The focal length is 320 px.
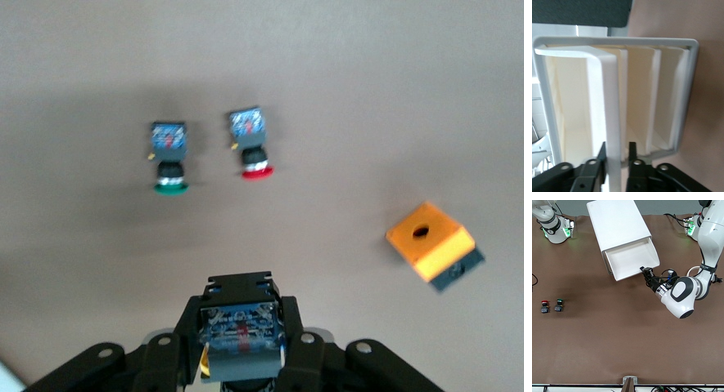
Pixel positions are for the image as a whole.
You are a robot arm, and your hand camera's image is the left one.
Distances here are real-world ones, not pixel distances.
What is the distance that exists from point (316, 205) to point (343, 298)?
17.1 centimetres

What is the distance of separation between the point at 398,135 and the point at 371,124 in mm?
40

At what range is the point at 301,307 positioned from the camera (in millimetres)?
482

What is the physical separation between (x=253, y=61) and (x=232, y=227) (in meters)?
0.202

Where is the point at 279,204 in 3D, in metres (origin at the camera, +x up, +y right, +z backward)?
(-0.009, 0.020, -0.407)

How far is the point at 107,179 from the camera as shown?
369mm

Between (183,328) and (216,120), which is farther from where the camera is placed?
(216,120)

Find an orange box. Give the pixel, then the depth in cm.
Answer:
[430, 243], 38.0 cm

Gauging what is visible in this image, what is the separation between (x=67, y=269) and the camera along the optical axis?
1.350 feet

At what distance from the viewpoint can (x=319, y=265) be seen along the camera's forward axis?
45.3 centimetres

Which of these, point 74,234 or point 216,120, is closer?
point 216,120

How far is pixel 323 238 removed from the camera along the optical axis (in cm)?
43.5

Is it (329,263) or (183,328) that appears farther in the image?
(329,263)

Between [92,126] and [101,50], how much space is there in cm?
8.0

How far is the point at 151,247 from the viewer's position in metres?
0.411

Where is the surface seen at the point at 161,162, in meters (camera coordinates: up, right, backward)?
(0.038, -0.113, -0.349)

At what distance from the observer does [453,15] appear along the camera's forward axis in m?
0.337

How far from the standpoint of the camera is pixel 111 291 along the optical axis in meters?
0.432
